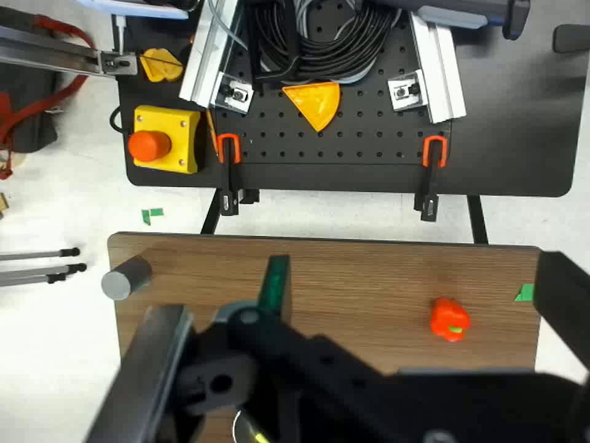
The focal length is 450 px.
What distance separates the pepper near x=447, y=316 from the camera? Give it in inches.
23.0 in
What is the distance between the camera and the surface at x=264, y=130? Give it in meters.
0.617 m
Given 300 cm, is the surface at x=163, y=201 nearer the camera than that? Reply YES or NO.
YES
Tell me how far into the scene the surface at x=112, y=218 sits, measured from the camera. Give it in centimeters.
155.0 cm
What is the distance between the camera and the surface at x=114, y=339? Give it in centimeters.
165.6 cm
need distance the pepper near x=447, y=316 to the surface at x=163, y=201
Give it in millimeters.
1118 mm
